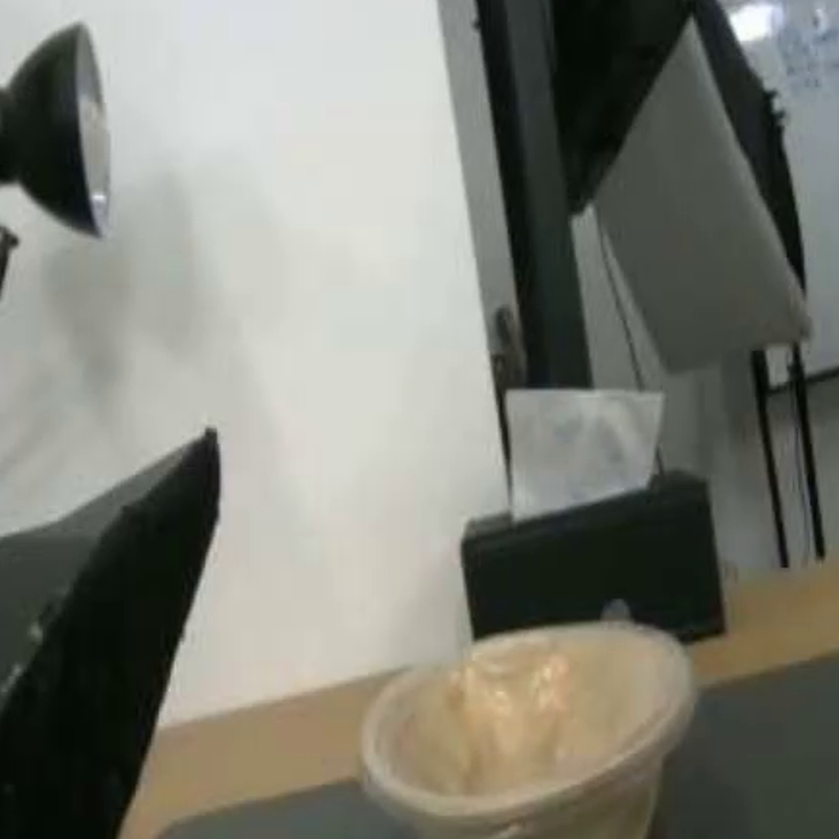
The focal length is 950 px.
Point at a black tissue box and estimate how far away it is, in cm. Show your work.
Position in the image: (634, 555)
Edges: (467, 587), (715, 551)
Apparent size = √((715 − 467)² + (587 − 551)²) = 251 px
Physical size ≈ 19.2 cm
Depth = focal length × physical size ÷ apparent size = 950 × 19.2 ÷ 251 = 72.7 cm
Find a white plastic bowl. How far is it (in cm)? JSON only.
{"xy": [491, 758], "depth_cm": 48.8}
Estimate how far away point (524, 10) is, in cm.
102.6
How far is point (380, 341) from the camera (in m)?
0.942
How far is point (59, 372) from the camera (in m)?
0.948
